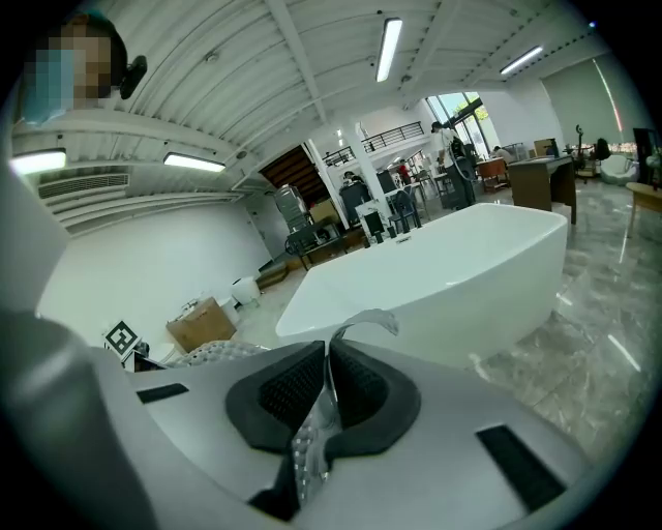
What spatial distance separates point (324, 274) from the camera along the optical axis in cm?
102.4

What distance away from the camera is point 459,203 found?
7.786 ft

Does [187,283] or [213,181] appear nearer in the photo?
[187,283]

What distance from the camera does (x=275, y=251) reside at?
15.834 feet

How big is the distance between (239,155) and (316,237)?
2.137 m

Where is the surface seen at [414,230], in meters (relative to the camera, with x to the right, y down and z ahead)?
(0.587, -0.206, 0.988)

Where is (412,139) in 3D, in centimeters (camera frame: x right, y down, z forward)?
(366.4, -534.9, 537.9)

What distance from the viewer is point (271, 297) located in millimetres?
2764

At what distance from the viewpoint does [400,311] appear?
1.474ft

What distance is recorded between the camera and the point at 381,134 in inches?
218.72

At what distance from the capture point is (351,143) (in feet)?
8.845

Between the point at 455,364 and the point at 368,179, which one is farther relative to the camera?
the point at 368,179

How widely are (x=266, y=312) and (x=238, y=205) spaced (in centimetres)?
360.9

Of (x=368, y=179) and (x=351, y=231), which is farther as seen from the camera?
(x=351, y=231)

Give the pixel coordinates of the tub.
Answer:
(445,274)

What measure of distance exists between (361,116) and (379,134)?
13.429ft

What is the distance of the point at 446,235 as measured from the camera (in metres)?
0.740

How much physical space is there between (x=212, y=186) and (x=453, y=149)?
500.8cm
